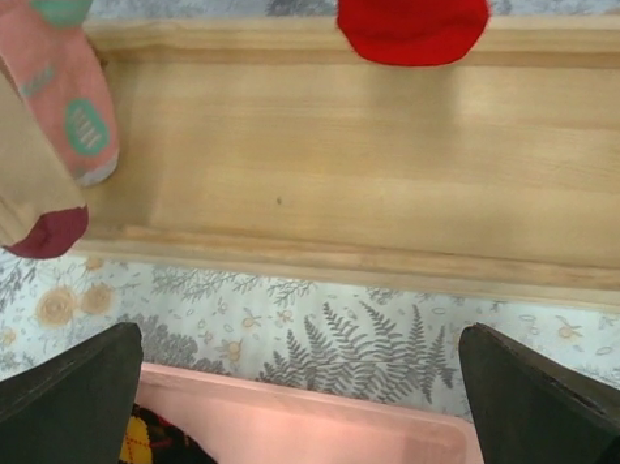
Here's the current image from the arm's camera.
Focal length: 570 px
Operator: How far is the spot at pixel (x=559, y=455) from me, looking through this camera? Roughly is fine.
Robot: roughly 4 inches
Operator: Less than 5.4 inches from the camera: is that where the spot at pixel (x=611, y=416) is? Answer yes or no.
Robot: yes
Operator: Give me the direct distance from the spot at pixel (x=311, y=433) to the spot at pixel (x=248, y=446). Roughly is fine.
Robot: roughly 2 inches
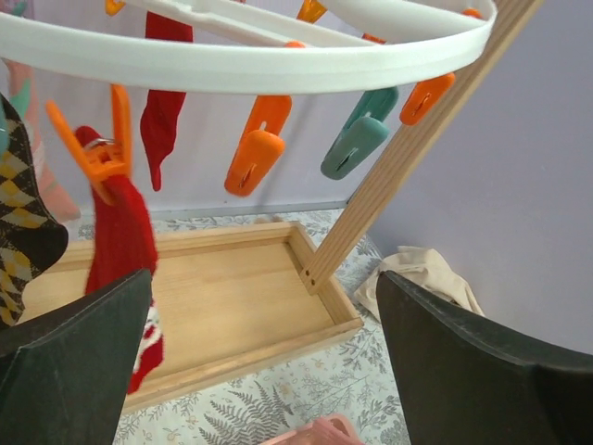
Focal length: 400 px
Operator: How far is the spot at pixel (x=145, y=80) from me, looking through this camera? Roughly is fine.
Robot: roughly 6 inches
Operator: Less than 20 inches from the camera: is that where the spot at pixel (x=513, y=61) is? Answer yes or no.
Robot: no
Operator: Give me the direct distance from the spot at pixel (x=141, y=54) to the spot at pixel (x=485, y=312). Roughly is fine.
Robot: roughly 32 inches
